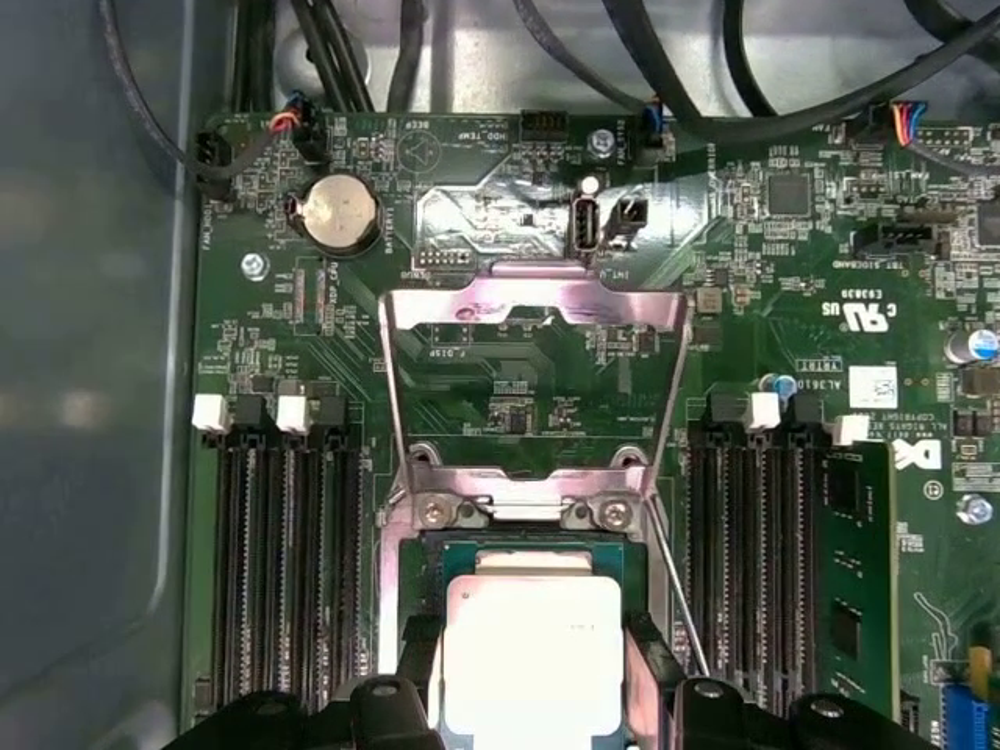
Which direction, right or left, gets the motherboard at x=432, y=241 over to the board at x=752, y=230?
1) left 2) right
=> 2
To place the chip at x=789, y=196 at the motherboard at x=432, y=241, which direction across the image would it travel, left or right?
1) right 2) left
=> 2
